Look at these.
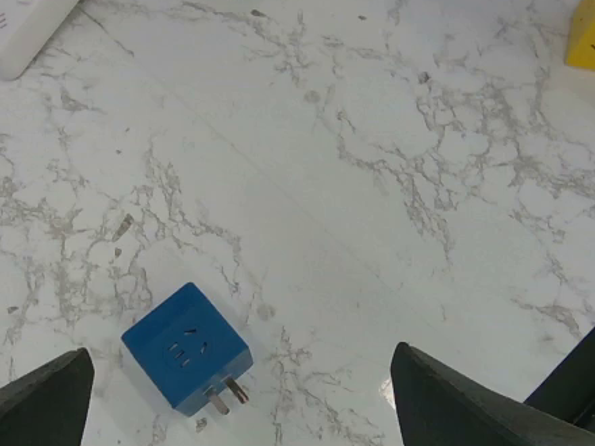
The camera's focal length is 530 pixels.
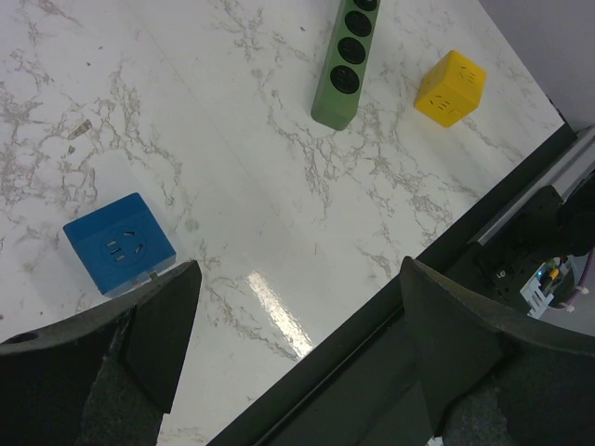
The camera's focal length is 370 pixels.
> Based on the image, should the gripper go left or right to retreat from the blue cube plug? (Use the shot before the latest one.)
Right
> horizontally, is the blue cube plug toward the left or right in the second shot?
Left
